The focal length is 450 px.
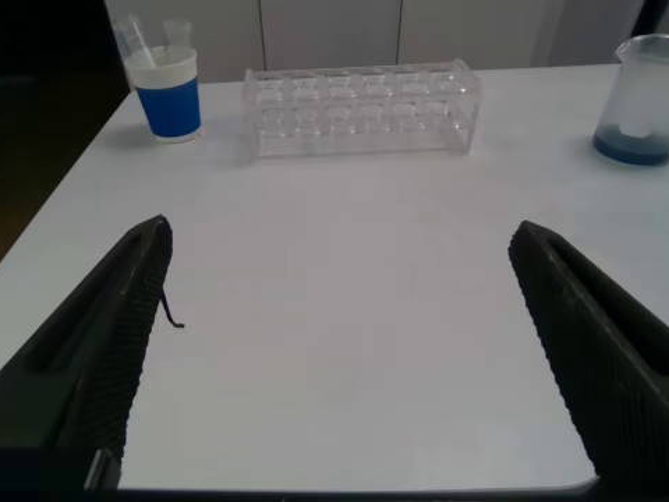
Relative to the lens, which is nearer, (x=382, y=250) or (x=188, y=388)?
(x=188, y=388)

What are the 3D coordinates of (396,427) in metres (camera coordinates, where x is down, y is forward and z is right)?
(0.101, 0.262, 0.035)

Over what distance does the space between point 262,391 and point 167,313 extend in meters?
0.098

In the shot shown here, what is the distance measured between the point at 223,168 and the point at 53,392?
43.2 centimetres

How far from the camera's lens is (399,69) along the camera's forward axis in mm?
507

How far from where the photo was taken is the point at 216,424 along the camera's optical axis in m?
0.260

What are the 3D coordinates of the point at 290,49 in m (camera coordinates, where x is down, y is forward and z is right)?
(-0.591, 1.309, -0.130)

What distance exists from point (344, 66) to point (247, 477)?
130.8 centimetres

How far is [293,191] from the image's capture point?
44.1 centimetres

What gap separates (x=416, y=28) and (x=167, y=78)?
1017 mm

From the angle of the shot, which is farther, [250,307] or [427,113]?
[427,113]

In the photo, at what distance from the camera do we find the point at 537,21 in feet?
3.497

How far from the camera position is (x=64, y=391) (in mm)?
66

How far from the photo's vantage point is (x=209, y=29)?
122.8 cm

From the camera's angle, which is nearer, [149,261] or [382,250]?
[149,261]

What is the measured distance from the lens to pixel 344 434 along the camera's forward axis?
25.8cm

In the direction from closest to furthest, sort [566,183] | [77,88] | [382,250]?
[382,250] → [566,183] → [77,88]

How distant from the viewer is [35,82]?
9.214ft

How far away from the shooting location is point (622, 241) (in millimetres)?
384

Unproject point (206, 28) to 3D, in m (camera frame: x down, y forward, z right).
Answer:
(-0.620, 1.224, -0.356)

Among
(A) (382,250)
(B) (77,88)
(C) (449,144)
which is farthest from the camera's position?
(B) (77,88)

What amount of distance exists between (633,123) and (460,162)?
0.160m

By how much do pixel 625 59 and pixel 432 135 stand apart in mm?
182
